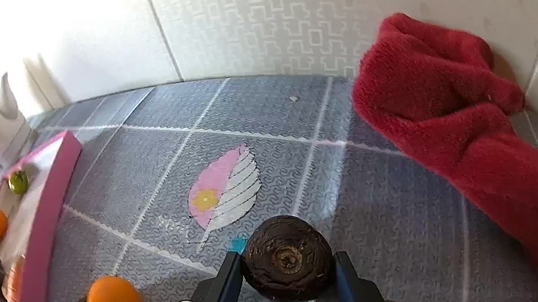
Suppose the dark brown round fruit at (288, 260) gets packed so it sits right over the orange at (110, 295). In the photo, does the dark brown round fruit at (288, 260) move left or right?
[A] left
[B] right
[A] left
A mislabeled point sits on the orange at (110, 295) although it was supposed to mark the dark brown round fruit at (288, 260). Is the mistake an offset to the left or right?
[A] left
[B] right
[A] left
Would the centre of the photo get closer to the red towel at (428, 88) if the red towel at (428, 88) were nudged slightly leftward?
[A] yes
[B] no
[A] yes
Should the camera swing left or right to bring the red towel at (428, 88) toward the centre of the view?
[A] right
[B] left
[A] right
